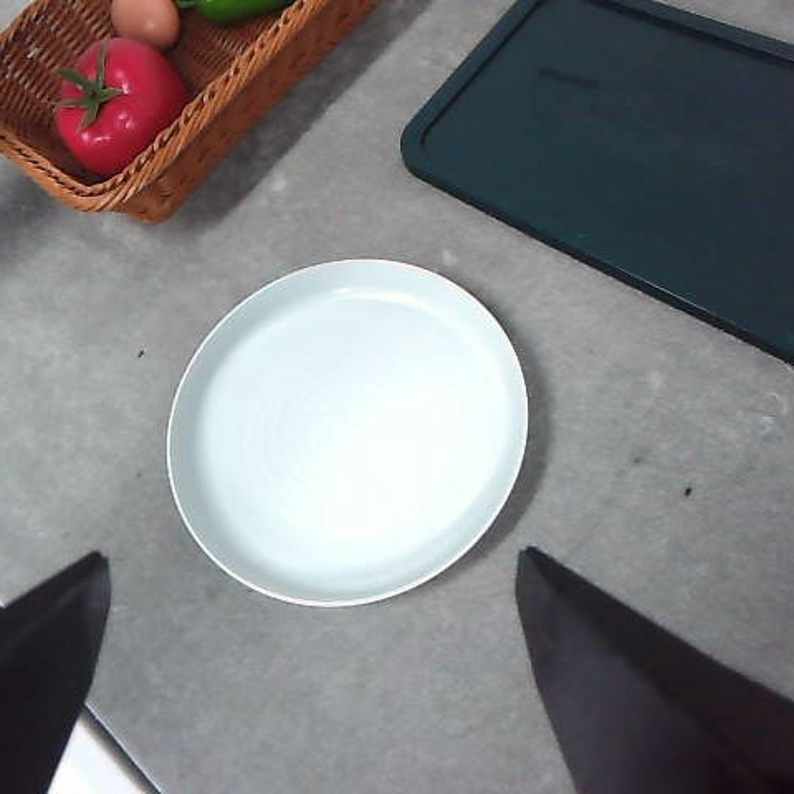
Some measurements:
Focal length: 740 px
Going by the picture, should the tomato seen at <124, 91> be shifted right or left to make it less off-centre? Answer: right
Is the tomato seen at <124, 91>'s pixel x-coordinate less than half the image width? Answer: yes
